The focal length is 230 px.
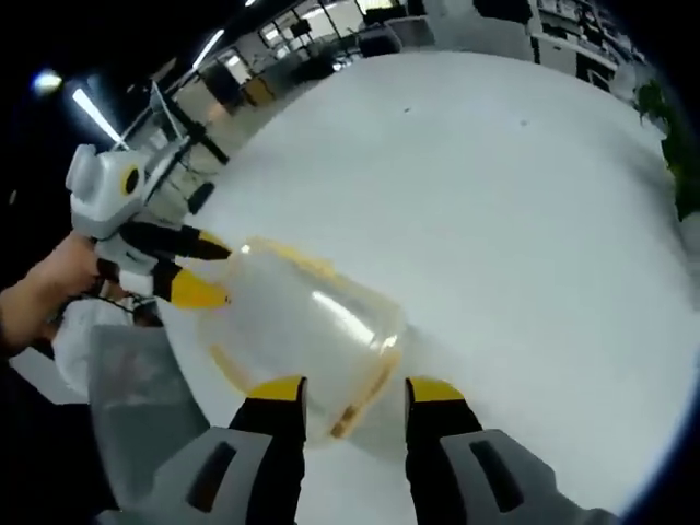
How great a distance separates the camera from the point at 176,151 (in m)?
0.469

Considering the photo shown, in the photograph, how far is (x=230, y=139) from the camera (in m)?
2.951

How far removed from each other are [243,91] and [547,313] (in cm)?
537.0

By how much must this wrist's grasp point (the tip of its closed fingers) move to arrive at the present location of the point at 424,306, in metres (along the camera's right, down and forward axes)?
(0.050, -0.024, 0.067)

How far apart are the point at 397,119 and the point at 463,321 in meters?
0.352

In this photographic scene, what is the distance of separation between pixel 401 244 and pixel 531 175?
192 millimetres

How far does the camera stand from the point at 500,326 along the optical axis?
0.162m

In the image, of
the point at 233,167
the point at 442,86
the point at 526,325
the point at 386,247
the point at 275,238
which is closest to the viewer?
the point at 526,325

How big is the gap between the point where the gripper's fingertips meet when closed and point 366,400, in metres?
0.075

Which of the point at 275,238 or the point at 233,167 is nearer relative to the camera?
the point at 275,238

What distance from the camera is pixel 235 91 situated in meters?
3.545

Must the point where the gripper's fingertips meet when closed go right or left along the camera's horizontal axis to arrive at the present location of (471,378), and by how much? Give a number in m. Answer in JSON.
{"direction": "right", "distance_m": 0.082}

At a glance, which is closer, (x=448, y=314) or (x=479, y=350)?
(x=479, y=350)

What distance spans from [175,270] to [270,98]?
505.0 cm

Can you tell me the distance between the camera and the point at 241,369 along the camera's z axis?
23.2 cm

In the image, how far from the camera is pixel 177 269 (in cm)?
14.7

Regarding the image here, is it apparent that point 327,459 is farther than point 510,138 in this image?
No

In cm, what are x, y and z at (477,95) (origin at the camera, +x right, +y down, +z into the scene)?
(24.4, -34.7, 31.1)

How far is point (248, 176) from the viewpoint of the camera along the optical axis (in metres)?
0.444

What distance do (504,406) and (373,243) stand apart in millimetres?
203

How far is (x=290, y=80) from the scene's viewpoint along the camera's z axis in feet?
10.917

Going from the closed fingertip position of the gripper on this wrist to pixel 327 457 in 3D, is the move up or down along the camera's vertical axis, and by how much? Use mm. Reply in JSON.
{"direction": "down", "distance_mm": 116}

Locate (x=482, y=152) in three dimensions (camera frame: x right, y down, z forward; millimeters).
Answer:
(171, -157, 244)

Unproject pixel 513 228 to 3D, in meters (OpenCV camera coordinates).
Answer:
(0.160, -0.043, 0.191)

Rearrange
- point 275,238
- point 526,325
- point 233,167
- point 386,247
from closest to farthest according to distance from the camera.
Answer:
point 526,325 → point 386,247 → point 275,238 → point 233,167

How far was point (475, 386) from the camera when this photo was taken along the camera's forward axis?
0.149 meters

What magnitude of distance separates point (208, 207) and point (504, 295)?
598mm
